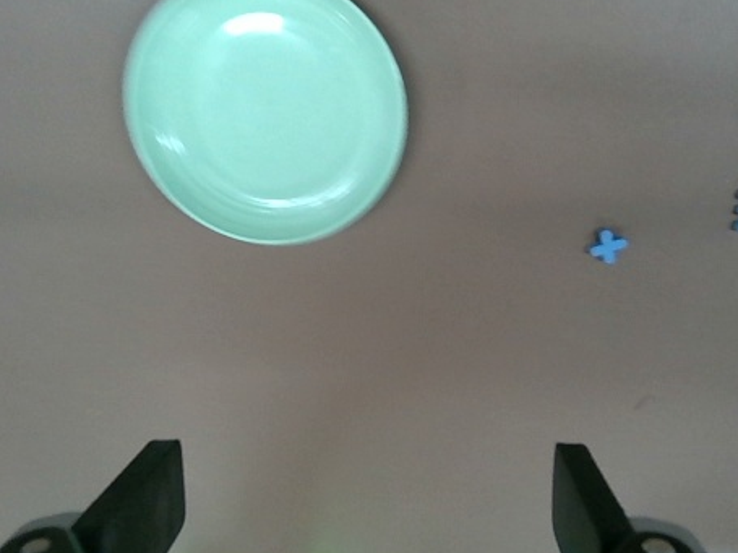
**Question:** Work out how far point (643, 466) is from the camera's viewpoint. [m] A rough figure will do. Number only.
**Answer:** 0.61

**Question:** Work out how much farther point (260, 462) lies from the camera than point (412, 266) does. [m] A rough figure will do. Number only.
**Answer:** 0.09

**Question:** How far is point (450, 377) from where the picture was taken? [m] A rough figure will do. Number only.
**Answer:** 0.57

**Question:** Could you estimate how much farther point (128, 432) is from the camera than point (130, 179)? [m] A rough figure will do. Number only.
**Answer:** 0.10

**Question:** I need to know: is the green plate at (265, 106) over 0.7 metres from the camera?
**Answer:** No.

